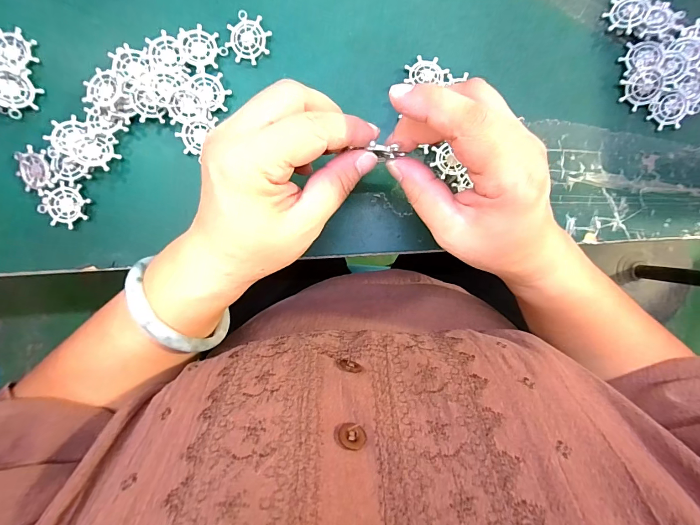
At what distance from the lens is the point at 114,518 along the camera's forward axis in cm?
14.0

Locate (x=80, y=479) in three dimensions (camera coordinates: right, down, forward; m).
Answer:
(-0.119, 0.097, 0.166)

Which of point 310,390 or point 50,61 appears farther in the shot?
point 50,61

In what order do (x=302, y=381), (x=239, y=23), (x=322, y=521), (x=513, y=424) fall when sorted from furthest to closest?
(x=239, y=23), (x=302, y=381), (x=513, y=424), (x=322, y=521)

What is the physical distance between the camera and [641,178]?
262 mm

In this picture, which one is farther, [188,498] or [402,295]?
[402,295]

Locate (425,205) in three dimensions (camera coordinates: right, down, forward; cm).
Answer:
(4.2, -3.2, 19.4)

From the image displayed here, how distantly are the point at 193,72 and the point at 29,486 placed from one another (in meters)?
0.26

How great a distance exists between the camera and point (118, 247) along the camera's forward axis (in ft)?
0.91

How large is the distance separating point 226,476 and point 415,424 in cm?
8.3

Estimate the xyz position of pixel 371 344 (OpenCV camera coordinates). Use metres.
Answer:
(0.013, 0.048, 0.206)

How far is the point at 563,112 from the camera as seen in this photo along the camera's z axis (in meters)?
0.26

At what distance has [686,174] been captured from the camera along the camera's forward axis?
26.1 centimetres

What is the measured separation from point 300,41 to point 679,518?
13.26 inches

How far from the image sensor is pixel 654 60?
24.6 cm

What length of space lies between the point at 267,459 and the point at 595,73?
335mm

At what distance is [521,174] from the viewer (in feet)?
0.51

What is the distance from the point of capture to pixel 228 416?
16.7 centimetres

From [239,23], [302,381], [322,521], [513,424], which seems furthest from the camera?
[239,23]

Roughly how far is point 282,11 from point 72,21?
151 millimetres

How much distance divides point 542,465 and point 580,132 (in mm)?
239

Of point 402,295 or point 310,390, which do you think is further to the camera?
point 402,295

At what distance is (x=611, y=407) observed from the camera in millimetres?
182
